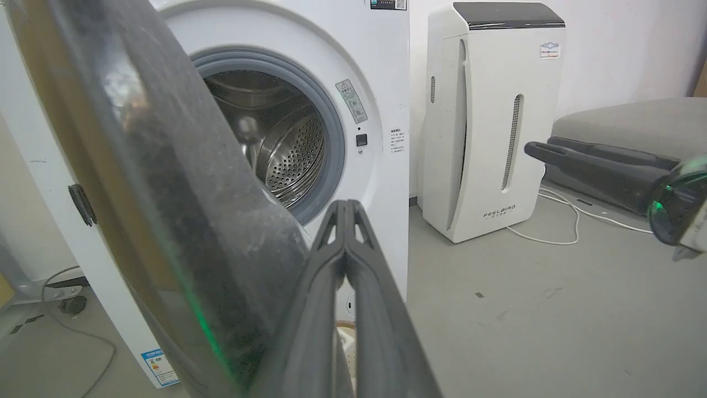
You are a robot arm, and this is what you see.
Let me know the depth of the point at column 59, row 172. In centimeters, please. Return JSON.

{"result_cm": 36.1}

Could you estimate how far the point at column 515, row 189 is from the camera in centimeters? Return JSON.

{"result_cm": 92.3}

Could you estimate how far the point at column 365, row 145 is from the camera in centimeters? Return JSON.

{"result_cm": 52.5}

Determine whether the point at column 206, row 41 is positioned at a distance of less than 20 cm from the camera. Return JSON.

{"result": false}

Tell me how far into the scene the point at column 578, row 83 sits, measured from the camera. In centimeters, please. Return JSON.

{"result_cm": 126.0}

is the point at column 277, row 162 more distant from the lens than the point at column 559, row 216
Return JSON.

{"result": false}

